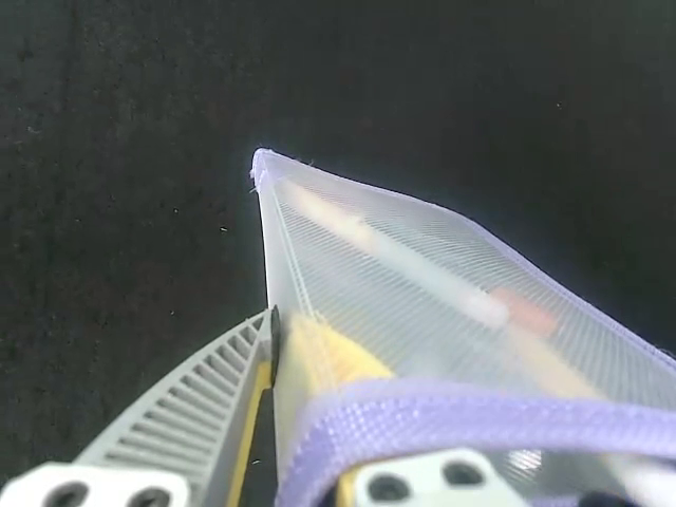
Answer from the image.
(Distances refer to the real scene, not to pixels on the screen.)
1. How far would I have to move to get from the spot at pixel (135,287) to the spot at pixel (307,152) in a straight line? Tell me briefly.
The distance is about 0.136 m.
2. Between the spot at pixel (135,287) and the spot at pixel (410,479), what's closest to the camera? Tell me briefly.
Should be the spot at pixel (410,479).
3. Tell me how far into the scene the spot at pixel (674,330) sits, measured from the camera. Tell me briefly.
0.338 m, roughly.
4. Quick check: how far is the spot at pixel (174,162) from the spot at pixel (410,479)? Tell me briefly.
About 0.267 m, straight-line.
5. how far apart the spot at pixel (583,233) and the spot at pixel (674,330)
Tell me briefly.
Around 0.095 m, point to point.
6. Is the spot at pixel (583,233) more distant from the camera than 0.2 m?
Yes
